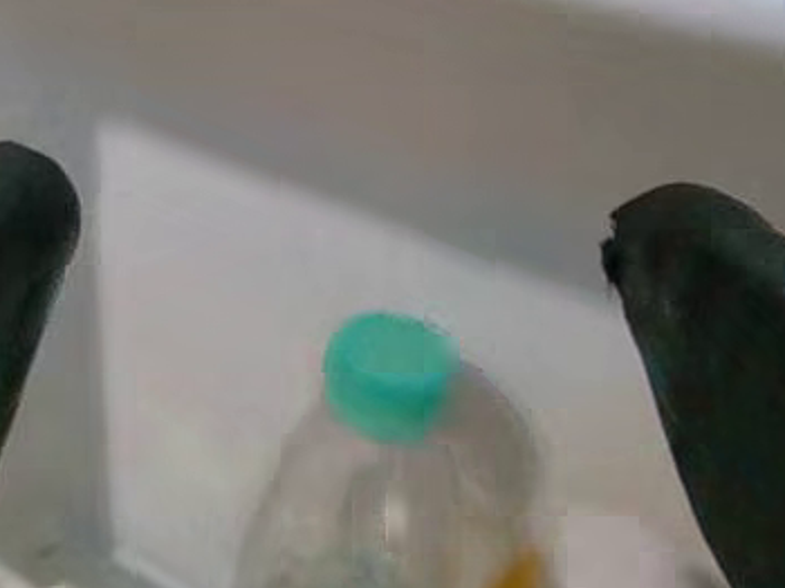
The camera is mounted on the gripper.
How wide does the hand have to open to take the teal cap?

27 mm

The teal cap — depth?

188 mm

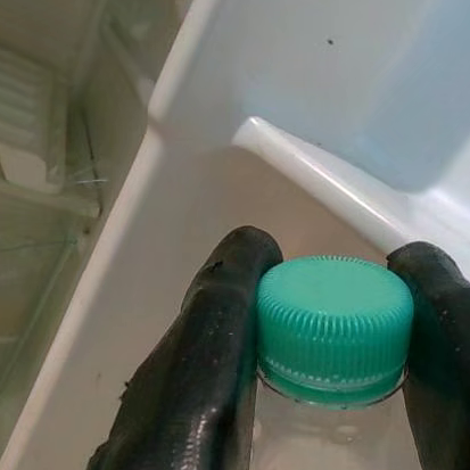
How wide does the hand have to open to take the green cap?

26 mm

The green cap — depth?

73 mm

